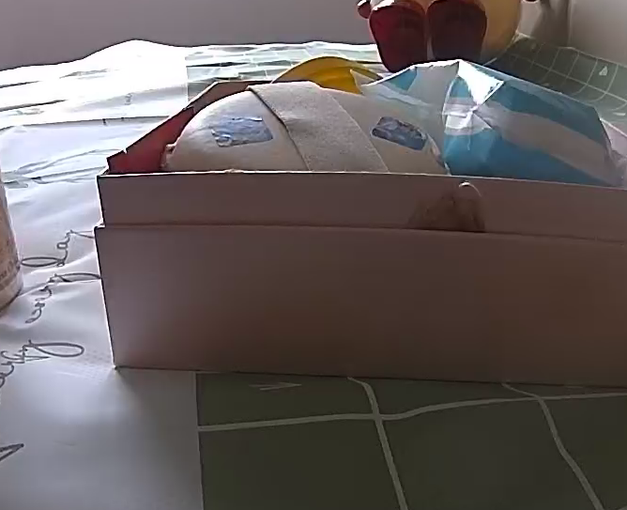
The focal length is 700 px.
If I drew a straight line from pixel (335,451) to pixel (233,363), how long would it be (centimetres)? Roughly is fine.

5 centimetres.

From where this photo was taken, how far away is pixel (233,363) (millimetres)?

218 millimetres.

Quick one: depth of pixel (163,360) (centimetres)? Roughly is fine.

22 centimetres.

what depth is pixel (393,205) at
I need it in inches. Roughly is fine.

8 inches.

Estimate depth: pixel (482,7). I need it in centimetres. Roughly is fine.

88 centimetres.

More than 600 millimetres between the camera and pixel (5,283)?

No.

